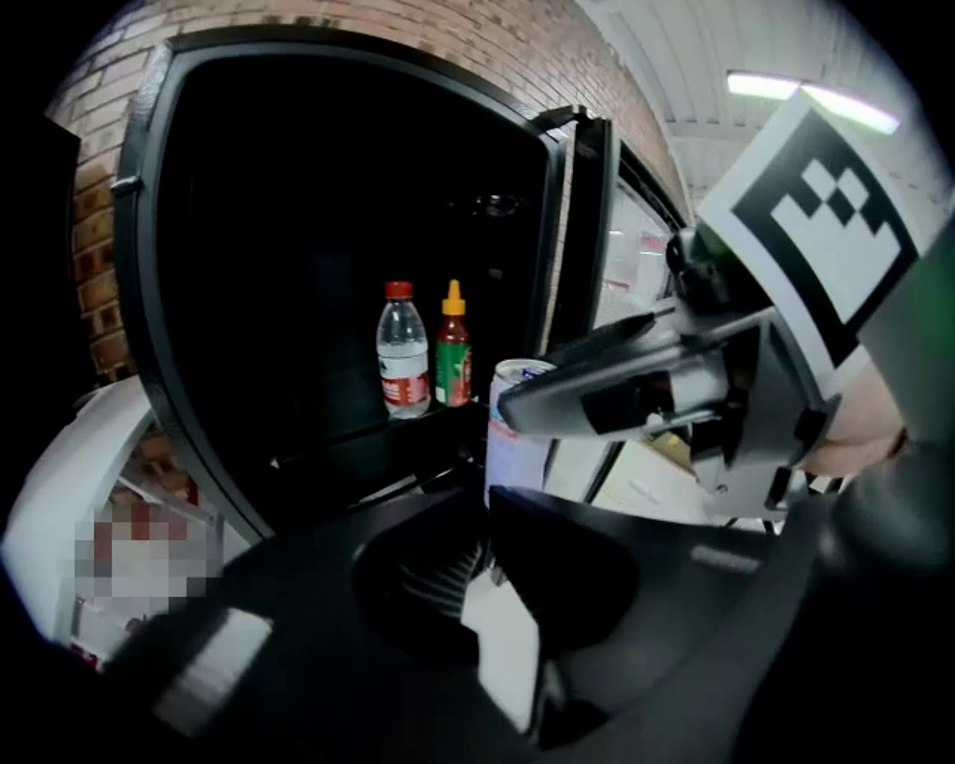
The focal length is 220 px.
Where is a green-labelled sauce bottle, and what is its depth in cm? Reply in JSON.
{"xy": [455, 346], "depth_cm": 29.5}
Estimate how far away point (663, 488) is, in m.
0.911
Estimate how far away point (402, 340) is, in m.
0.253
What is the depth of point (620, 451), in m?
0.555
